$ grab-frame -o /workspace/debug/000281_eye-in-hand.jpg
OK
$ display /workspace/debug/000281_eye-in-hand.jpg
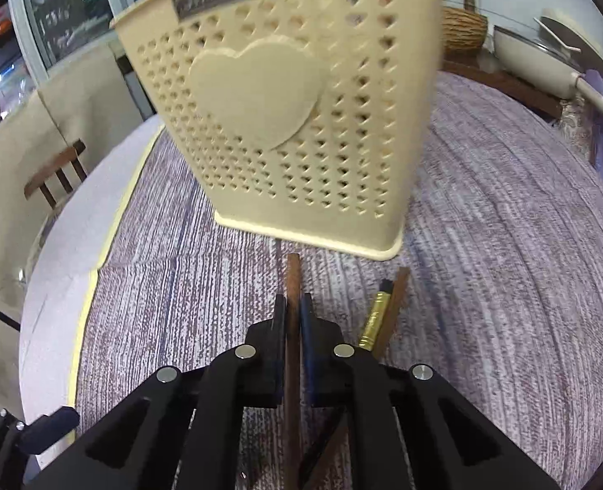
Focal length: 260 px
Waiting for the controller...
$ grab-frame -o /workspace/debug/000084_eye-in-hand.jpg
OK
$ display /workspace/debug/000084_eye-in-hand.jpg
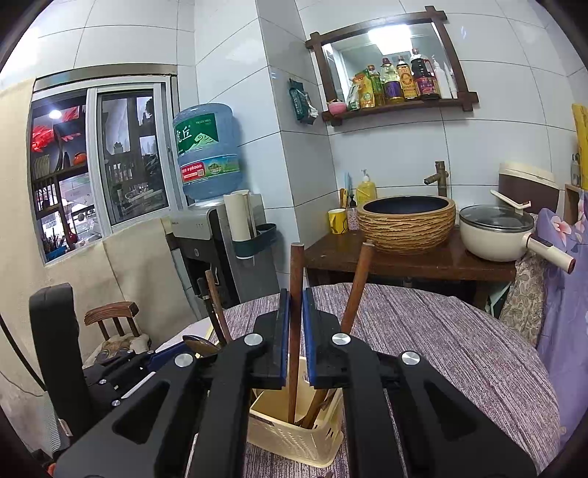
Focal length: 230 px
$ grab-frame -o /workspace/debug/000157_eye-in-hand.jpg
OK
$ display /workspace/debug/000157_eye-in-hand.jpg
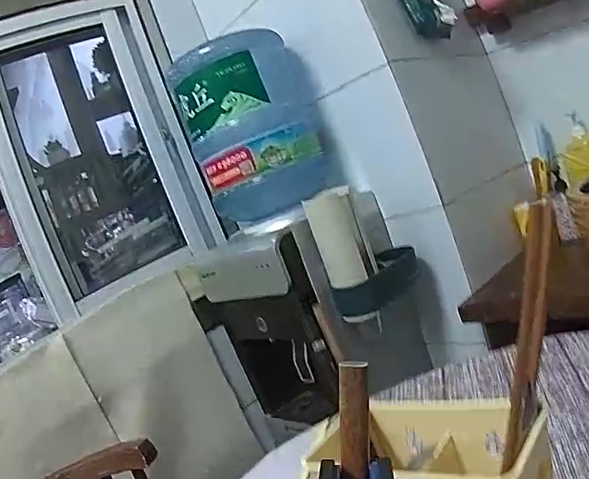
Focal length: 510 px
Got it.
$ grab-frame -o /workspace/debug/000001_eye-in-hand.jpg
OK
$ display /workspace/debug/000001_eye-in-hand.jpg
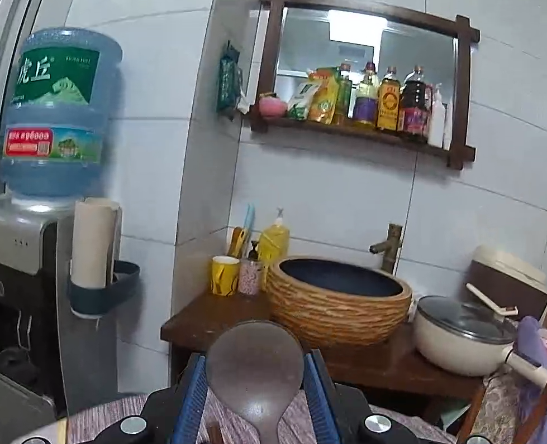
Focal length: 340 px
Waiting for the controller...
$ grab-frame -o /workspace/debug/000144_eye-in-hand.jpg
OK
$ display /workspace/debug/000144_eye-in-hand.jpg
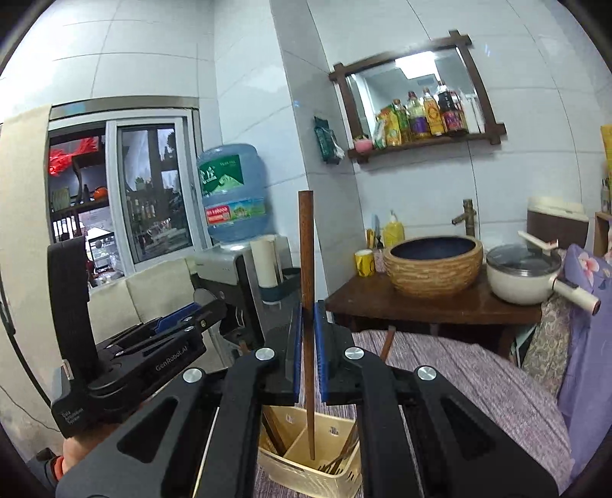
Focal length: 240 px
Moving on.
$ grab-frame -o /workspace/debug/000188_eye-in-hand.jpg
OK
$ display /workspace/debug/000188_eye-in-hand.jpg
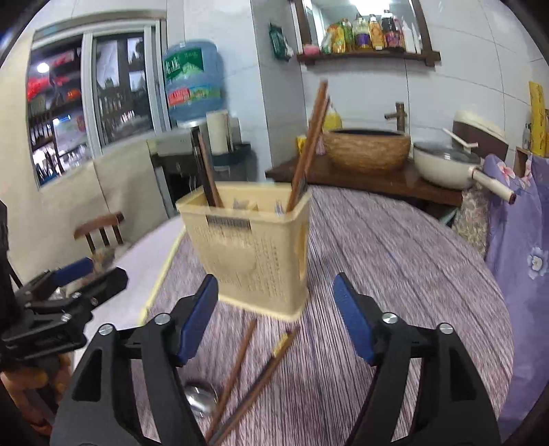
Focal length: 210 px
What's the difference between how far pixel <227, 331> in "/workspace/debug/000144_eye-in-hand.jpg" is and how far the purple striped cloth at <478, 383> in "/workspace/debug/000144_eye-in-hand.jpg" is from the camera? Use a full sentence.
Compared with the purple striped cloth at <478, 383> in "/workspace/debug/000144_eye-in-hand.jpg", pixel <227, 331> in "/workspace/debug/000144_eye-in-hand.jpg" is farther from the lens by 722 mm.
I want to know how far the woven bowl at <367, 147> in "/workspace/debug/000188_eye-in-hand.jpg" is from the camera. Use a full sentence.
Relative to the camera, the woven bowl at <367, 147> in "/workspace/debug/000188_eye-in-hand.jpg" sits at a depth of 641 mm.
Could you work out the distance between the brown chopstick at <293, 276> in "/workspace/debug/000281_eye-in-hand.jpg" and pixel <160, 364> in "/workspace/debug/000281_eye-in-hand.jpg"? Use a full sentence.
distance from the brown chopstick at <293, 276> in "/workspace/debug/000281_eye-in-hand.jpg" to pixel <160, 364> in "/workspace/debug/000281_eye-in-hand.jpg" is roughly 96 mm
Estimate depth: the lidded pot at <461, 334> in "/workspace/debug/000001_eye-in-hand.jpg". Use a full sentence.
From where the picture was taken, the lidded pot at <461, 334> in "/workspace/debug/000001_eye-in-hand.jpg" is about 632 mm away.
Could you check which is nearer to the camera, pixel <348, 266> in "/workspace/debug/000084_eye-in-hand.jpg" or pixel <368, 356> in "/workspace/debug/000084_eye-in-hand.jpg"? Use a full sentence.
Between pixel <348, 266> in "/workspace/debug/000084_eye-in-hand.jpg" and pixel <368, 356> in "/workspace/debug/000084_eye-in-hand.jpg", the lens is nearest to pixel <368, 356> in "/workspace/debug/000084_eye-in-hand.jpg".
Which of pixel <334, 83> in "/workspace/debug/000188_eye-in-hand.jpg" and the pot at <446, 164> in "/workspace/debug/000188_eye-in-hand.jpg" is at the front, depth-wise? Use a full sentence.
From the camera's viewpoint, the closer of pixel <334, 83> in "/workspace/debug/000188_eye-in-hand.jpg" and the pot at <446, 164> in "/workspace/debug/000188_eye-in-hand.jpg" is the pot at <446, 164> in "/workspace/debug/000188_eye-in-hand.jpg".
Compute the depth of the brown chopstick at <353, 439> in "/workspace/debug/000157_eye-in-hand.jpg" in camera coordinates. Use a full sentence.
The z-distance from the camera to the brown chopstick at <353, 439> in "/workspace/debug/000157_eye-in-hand.jpg" is 111 mm.
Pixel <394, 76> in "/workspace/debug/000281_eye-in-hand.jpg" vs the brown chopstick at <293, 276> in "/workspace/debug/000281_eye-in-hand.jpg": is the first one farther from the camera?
no
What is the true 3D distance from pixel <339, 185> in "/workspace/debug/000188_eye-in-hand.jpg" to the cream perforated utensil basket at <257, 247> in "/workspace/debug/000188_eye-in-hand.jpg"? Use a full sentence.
Pixel <339, 185> in "/workspace/debug/000188_eye-in-hand.jpg" and the cream perforated utensil basket at <257, 247> in "/workspace/debug/000188_eye-in-hand.jpg" sit about 596 mm from each other.
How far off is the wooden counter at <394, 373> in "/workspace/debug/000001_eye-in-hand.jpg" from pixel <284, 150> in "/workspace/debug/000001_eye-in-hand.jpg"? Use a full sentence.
The distance from pixel <284, 150> in "/workspace/debug/000001_eye-in-hand.jpg" to the wooden counter at <394, 373> in "/workspace/debug/000001_eye-in-hand.jpg" is 760 mm.
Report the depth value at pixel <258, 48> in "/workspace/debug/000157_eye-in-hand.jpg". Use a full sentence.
The estimated depth of pixel <258, 48> in "/workspace/debug/000157_eye-in-hand.jpg" from the camera is 968 mm.
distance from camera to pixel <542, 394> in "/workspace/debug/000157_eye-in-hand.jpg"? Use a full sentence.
Judging by eye, pixel <542, 394> in "/workspace/debug/000157_eye-in-hand.jpg" is 503 mm from the camera.
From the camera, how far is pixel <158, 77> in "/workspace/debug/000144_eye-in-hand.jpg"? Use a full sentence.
The photo places pixel <158, 77> in "/workspace/debug/000144_eye-in-hand.jpg" at a depth of 760 mm.
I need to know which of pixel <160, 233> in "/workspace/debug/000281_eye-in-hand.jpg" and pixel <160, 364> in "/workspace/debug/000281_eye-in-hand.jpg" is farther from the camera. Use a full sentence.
When pixel <160, 233> in "/workspace/debug/000281_eye-in-hand.jpg" and pixel <160, 364> in "/workspace/debug/000281_eye-in-hand.jpg" are compared by camera distance, the farther is pixel <160, 233> in "/workspace/debug/000281_eye-in-hand.jpg".
